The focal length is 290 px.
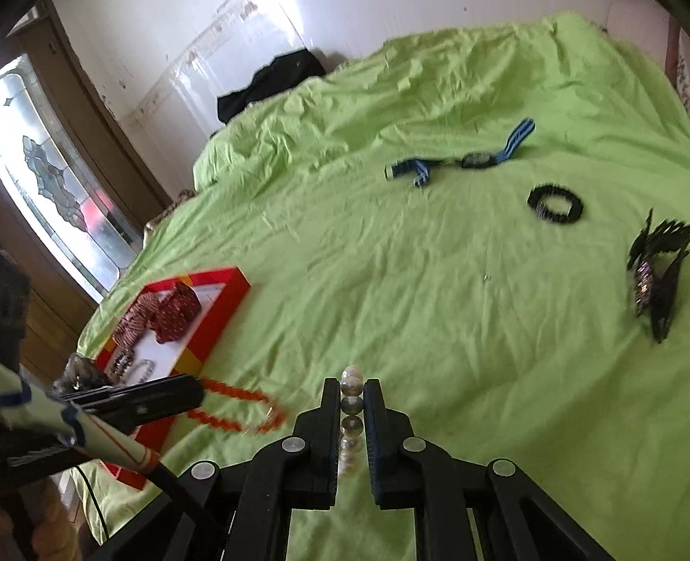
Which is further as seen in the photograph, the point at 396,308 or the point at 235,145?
the point at 235,145

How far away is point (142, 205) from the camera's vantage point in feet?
3.514

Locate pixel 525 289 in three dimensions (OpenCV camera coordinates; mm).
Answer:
(126, 3, 177)

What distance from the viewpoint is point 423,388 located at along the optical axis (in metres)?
0.159

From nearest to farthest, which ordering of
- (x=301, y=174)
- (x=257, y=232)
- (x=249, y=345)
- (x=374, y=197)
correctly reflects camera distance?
(x=249, y=345)
(x=374, y=197)
(x=257, y=232)
(x=301, y=174)

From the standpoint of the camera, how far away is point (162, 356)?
289 millimetres

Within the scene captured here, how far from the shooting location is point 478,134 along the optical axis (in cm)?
36.7

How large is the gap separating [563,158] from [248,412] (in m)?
0.424

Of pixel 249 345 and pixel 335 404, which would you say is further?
pixel 249 345

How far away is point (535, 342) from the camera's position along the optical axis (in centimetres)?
14.7

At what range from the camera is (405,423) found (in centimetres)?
8.6

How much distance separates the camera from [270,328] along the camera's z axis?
0.836 feet

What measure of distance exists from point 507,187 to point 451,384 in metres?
0.229

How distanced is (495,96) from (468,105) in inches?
1.89

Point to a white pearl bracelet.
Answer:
(351,425)

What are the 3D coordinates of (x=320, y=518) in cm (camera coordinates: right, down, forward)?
(-1.3, 12.6, 11.8)

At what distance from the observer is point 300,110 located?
20.13 inches

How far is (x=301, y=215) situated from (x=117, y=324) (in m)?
0.422
